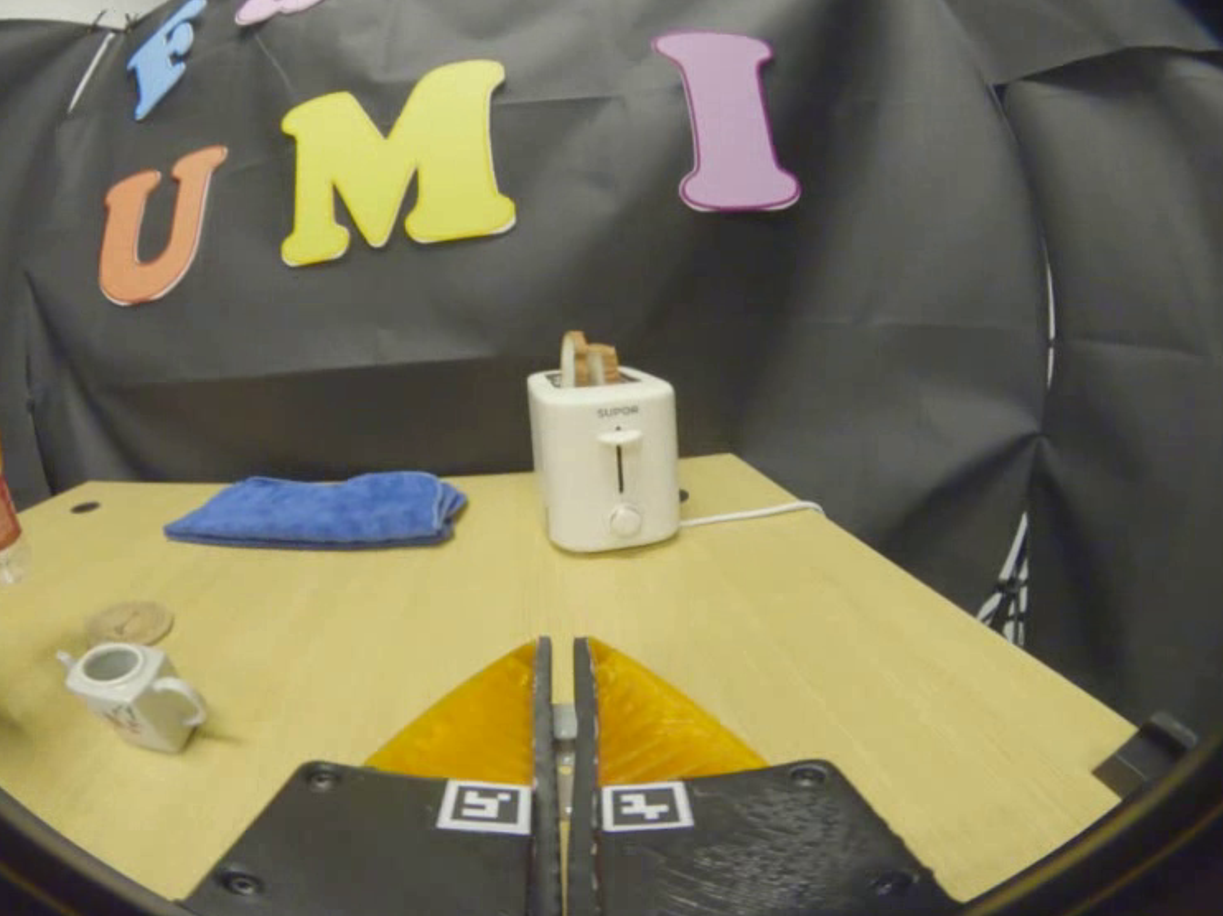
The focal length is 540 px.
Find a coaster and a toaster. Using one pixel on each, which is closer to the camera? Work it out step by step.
Coaster: at (131, 621), depth ~ 34.7 cm
Toaster: at (605, 458), depth ~ 48.3 cm
Depths: 34.7 < 48.3
Answer: coaster
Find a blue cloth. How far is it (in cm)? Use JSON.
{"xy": [318, 509], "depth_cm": 60.5}
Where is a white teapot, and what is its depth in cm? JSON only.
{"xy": [134, 692], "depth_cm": 18.5}
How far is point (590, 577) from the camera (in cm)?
46.4
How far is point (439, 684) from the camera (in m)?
0.316
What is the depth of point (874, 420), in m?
0.678
